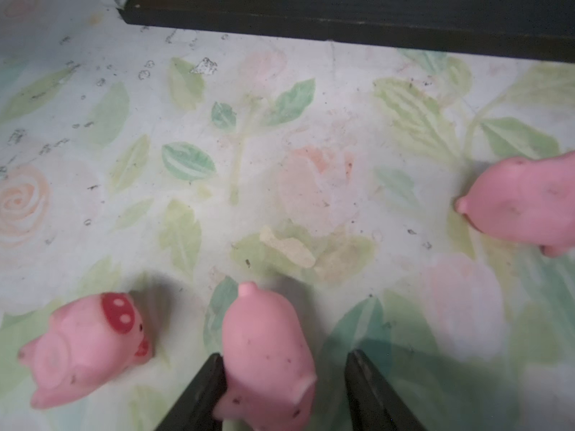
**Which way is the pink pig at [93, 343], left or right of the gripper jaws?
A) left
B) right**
A)

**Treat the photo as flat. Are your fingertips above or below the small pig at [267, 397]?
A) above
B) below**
A)

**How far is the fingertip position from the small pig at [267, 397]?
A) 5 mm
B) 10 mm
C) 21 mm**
C)

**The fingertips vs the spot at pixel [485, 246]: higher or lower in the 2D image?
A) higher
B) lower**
B)

